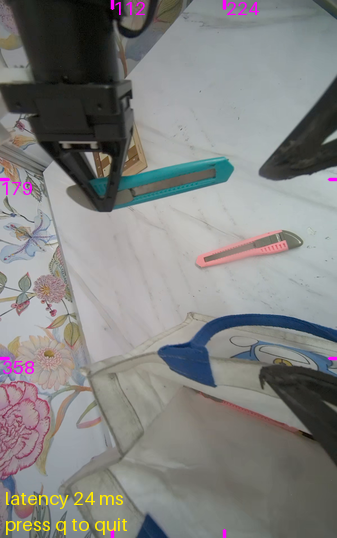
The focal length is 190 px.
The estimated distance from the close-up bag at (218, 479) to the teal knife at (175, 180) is 0.315 meters.
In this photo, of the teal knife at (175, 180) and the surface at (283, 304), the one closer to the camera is the teal knife at (175, 180).
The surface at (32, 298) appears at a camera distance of 0.503 meters.
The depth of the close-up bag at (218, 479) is 0.197 meters.
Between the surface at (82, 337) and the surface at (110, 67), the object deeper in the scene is the surface at (82, 337).
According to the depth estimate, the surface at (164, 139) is 0.431 meters from the camera.
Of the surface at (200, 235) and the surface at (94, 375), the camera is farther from the surface at (200, 235).
